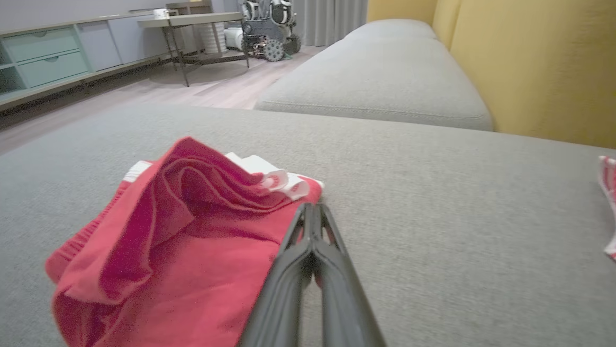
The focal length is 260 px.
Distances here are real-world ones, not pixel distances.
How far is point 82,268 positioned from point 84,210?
17.2 centimetres

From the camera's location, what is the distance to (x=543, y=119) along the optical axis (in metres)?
0.446

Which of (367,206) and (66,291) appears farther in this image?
(367,206)

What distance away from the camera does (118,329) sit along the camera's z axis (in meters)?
0.111

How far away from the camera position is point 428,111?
1.771 ft

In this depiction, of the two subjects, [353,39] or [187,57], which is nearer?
[353,39]

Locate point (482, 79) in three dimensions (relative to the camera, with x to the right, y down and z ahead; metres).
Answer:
(0.466, -0.252, 0.701)

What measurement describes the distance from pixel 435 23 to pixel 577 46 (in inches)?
76.42

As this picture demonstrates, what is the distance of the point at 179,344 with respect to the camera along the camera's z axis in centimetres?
10.8

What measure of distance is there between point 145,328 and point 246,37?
3213 mm

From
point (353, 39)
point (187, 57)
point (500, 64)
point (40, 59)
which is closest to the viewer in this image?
point (500, 64)

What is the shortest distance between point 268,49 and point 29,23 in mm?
1798

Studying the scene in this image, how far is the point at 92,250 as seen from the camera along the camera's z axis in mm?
115

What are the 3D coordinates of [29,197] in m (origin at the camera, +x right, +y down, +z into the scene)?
(-0.297, 0.025, 0.268)

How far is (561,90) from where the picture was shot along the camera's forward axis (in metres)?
0.414

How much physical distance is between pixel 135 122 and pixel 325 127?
312 mm

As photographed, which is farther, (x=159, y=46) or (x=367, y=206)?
(x=159, y=46)

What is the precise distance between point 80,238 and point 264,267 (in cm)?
12.0

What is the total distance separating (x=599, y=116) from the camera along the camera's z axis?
397mm

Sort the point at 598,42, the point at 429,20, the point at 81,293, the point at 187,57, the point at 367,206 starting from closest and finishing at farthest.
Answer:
the point at 81,293 < the point at 367,206 < the point at 598,42 < the point at 429,20 < the point at 187,57

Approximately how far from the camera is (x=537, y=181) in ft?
0.801

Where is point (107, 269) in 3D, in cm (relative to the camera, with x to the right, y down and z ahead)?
(-8.9, 4.3, 11.2)

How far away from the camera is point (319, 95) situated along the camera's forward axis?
0.615 metres
